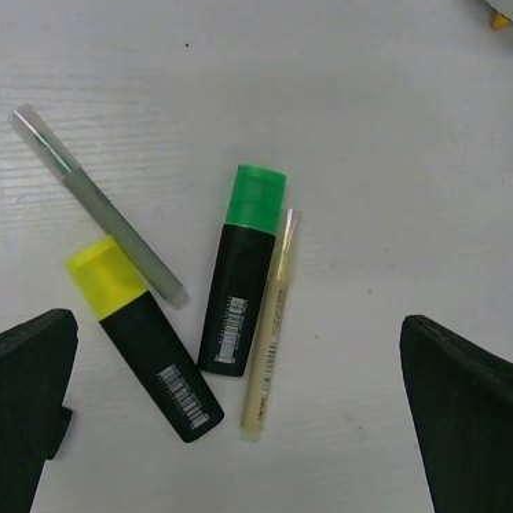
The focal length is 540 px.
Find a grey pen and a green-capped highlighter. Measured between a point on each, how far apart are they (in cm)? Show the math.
Grey pen: pixel (26, 121), depth ≈ 25.7 cm
Green-capped highlighter: pixel (246, 249), depth ≈ 26.4 cm
Gap across the image ≈ 12.2 cm
Depth gap = 26.4 - 25.7 = 0.7 cm
Straight-line distance = sqrt(gap across the image^2 + depth gap^2) = sqrt(12.2^2 + 0.7^2) = 12.2 cm
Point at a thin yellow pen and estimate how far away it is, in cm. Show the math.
Position in the image: (279, 273)
Edge pixels: (249, 439), (290, 210)
Size in the image = sqrt((290 - 249)^2 + (439 - 210)^2) = 233 px
True size ≈ 12.0 cm
Depth = focal length * true size / size in the image = 540 * 12.0 / 233 = 27.8 cm
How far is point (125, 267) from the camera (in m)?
0.253
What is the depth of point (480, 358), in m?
0.107
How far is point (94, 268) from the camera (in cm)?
24.7
